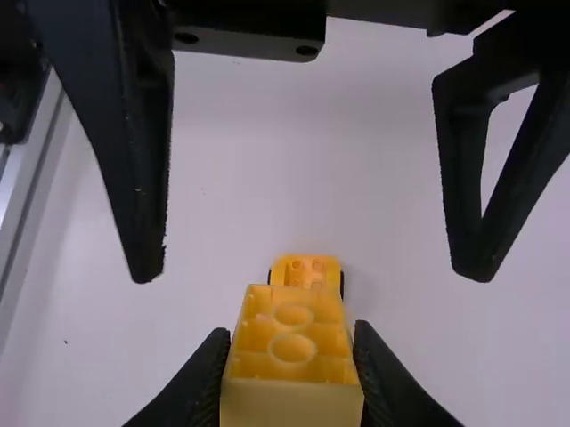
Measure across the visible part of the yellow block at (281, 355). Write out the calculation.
Physical size ≈ 2.9 cm
Opposite edges: (229, 355), (351, 355)
Size in the image = 351 - 229 = 122 px
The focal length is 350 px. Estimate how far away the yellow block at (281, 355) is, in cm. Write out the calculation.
Distance = focal length * physical size / size in the image = 350 * 2.9 / 122 = 8.3 cm
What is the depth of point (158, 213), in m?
0.093
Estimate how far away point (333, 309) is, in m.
0.108
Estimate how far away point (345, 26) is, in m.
0.371
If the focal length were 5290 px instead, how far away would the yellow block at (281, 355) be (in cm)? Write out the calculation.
Distance = focal length * physical size / size in the image = 5290 * 2.9 / 122 = 125.7 cm
